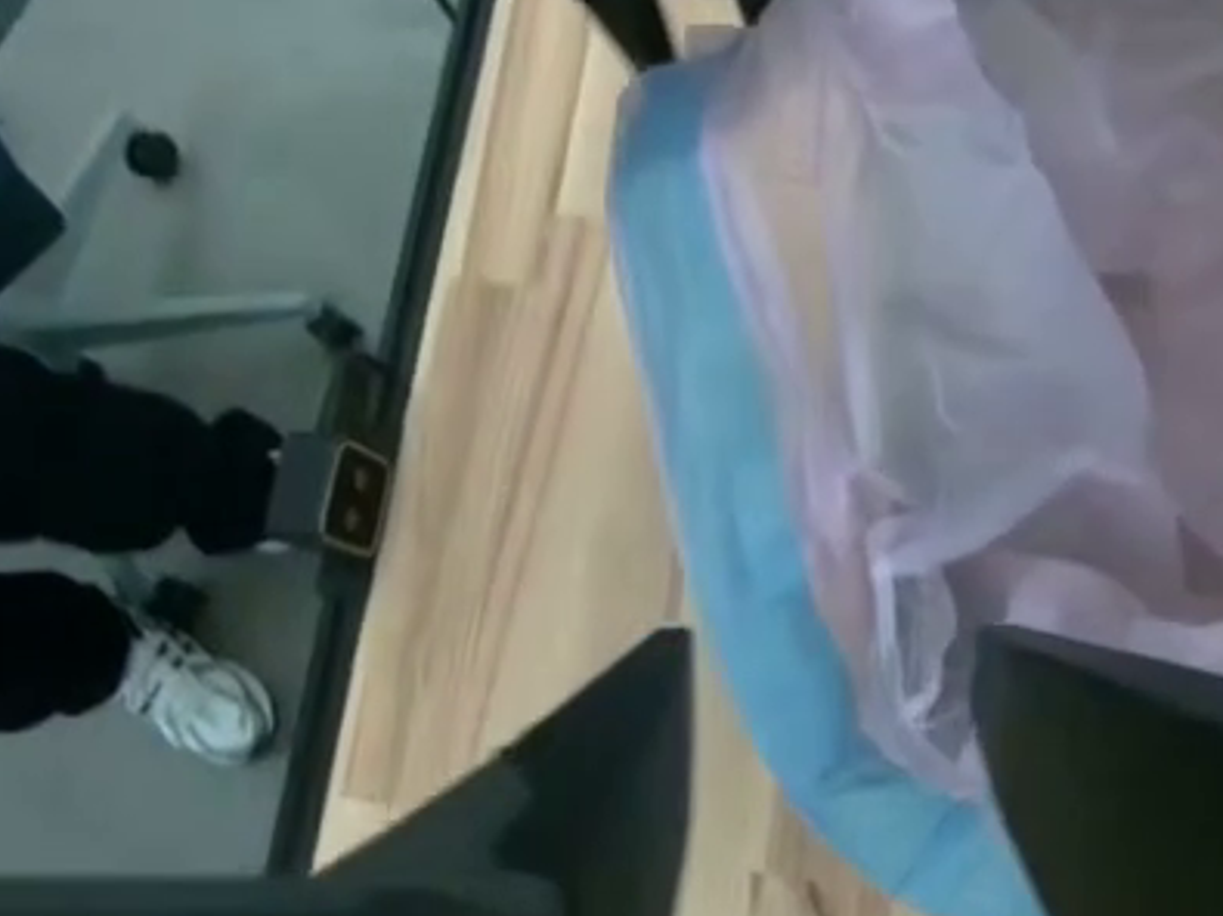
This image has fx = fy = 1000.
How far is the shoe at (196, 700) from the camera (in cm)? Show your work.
Actual span: about 17.6 cm
Opposite edges: (128, 664), (270, 739)
Span in the image = sqrt((270 - 128)^2 + (739 - 664)^2) = 161 px
Distance from the camera = focal length * actual span / span in the image = 1000 * 17.6 / 161 = 109.3 cm
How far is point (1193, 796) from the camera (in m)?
0.07
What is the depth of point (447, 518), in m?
0.45
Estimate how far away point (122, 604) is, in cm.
113.9
